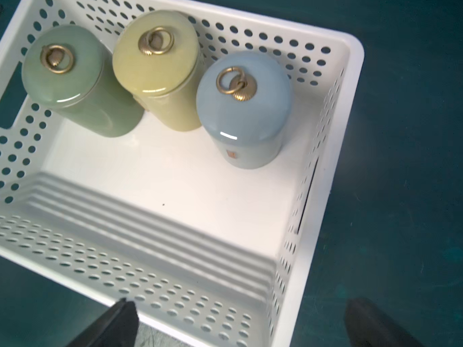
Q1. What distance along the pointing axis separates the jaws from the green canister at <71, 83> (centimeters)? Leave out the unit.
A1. 15.5

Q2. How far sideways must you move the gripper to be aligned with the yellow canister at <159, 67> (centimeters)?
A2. left: 6.7

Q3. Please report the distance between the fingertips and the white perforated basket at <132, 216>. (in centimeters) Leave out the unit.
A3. 21.2

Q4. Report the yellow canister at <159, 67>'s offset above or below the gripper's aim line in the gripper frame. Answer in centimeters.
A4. up: 8.8

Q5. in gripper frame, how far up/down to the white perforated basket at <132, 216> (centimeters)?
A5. down: 5.8

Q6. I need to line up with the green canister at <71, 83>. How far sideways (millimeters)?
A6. left: 147

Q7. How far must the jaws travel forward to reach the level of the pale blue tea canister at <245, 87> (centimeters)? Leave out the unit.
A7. 12.7

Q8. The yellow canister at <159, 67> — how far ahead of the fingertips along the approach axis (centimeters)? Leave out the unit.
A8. 15.2

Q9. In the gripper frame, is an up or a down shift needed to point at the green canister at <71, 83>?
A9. up

